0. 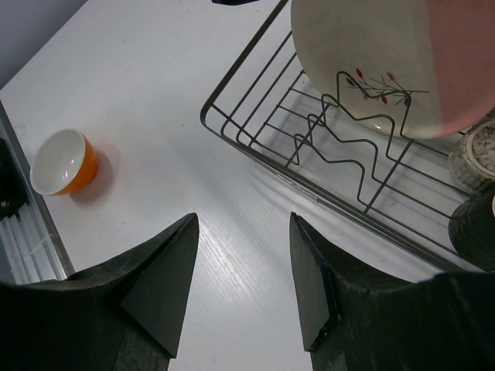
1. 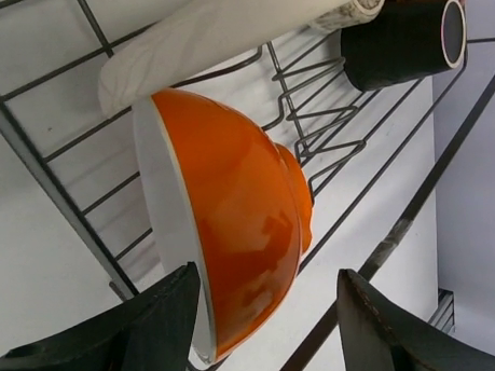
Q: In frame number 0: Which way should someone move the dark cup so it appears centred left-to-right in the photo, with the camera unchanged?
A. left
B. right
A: A
